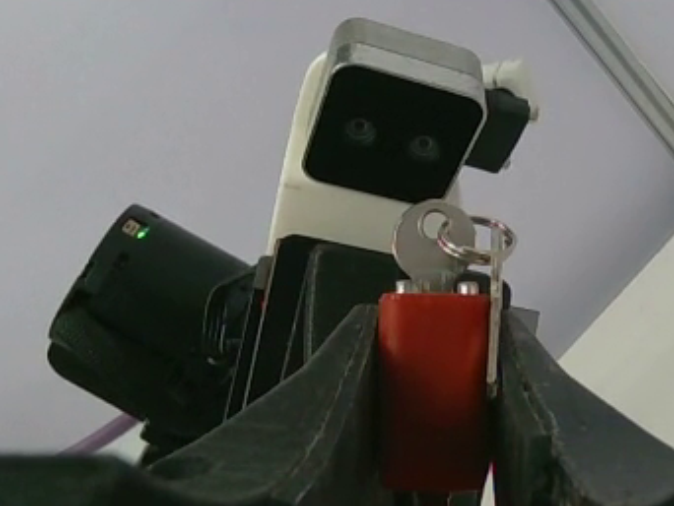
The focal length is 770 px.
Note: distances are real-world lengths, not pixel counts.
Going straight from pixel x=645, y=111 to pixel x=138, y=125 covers 56.6 cm.
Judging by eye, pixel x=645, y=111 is 87.1 cm from the camera.
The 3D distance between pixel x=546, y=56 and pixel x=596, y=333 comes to 31.9 cm.
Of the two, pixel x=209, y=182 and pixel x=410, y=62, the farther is pixel x=209, y=182.
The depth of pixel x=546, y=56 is 85.1 cm.
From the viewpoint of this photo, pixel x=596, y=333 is 82.9 cm away.
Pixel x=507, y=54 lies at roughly 84.3 cm from the camera.
